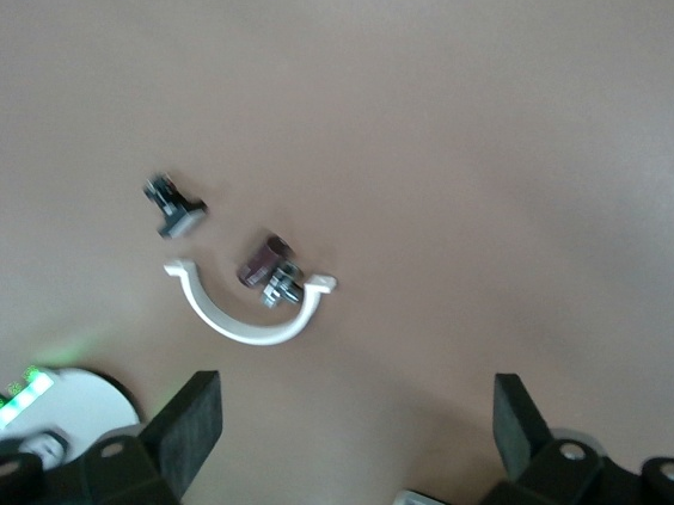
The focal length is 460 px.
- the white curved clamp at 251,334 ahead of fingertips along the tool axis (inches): 15.1
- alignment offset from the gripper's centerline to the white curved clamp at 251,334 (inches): left: 6.0, then down: 4.2
